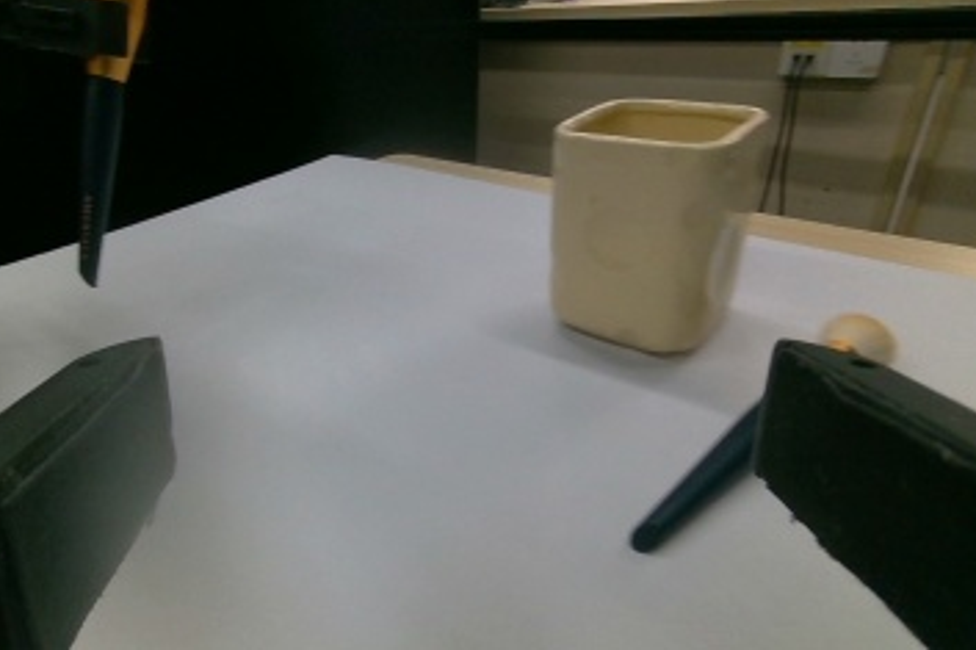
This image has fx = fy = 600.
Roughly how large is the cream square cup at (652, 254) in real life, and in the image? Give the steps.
Actual span ≈ 13.3 cm
Endpoints: (647, 349), (662, 101)
Span in the image = sqrt((662 - 647)^2 + (349 - 101)^2) = 248 px
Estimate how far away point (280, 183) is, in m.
0.63
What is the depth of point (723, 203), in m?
0.26
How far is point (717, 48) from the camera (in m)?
1.34
